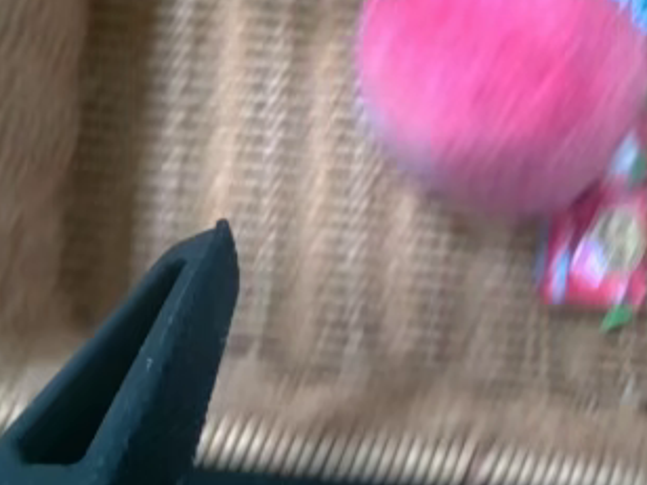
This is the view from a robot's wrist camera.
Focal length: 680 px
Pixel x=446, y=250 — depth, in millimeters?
211 millimeters
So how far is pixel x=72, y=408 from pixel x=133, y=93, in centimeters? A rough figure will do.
15 centimeters
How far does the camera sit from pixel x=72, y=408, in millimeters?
93 millimeters
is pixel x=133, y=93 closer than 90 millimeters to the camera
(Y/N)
N
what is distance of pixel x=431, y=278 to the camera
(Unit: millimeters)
211 millimeters
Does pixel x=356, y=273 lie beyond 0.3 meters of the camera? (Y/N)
N
